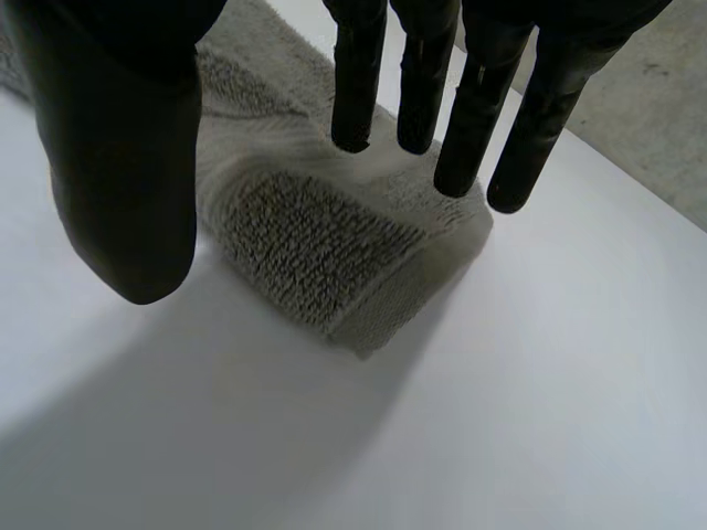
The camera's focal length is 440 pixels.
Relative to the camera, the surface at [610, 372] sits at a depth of 22.9cm.
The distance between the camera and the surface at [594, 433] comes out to 19.4cm.
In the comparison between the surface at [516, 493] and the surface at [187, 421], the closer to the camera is the surface at [187, 421].
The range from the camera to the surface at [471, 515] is 13.9cm.
